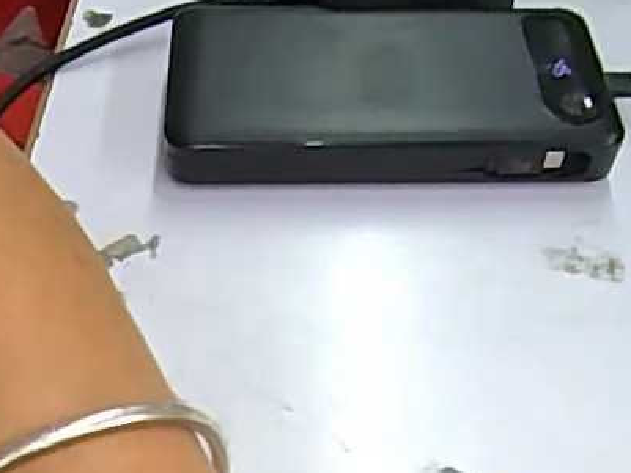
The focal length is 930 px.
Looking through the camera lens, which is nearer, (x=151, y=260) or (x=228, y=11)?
(x=151, y=260)

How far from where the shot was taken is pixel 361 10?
35.5 centimetres

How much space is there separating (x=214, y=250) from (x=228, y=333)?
0.110 feet

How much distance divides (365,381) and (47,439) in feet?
0.35

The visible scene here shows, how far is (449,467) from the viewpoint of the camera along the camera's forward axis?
10.43 inches

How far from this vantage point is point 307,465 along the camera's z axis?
262 millimetres

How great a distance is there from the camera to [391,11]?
357 millimetres

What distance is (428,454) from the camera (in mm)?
266

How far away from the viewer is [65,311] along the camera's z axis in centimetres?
22.2

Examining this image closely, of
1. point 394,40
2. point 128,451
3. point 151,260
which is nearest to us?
point 128,451

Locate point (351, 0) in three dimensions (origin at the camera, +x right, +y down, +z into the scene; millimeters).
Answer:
(14, -92, 358)

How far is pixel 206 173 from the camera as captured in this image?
320 millimetres

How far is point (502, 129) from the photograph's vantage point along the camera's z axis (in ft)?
1.06

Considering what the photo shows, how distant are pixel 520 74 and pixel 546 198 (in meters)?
0.05

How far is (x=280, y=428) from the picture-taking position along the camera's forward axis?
270mm

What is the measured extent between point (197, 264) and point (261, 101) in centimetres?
6.2

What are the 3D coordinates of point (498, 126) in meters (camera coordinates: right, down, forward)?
(0.064, -0.038, 0.322)

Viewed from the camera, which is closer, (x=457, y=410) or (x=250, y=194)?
(x=457, y=410)

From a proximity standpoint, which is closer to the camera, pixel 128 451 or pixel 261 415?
pixel 128 451

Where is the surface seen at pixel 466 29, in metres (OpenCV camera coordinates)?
(0.058, -0.080, 0.353)

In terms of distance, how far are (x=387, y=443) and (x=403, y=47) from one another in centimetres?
15.0

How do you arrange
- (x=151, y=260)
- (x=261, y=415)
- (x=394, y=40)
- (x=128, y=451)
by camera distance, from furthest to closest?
(x=394, y=40) → (x=151, y=260) → (x=261, y=415) → (x=128, y=451)
